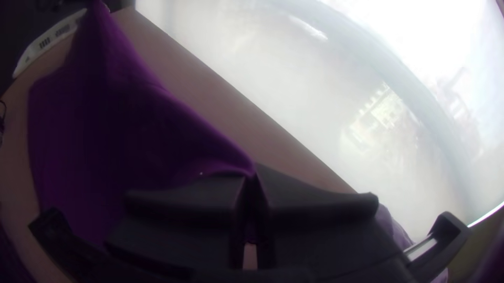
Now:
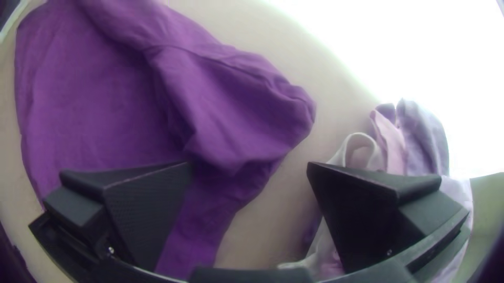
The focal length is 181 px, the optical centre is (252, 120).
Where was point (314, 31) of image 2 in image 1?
[298, 141]
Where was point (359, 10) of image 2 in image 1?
[342, 112]
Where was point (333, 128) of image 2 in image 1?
hidden
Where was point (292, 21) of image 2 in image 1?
[280, 134]
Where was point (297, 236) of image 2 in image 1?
out of view
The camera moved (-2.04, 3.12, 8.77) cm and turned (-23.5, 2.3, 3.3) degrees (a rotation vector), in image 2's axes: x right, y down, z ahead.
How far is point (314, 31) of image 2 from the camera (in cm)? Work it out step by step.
Same point in image 1: (298, 141)
Lens distortion: too large to triangulate
Depth ≈ 23.5 cm
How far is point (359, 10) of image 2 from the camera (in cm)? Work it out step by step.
Same point in image 1: (342, 112)
Lens distortion: too large to triangulate
Depth ≈ 24.9 cm
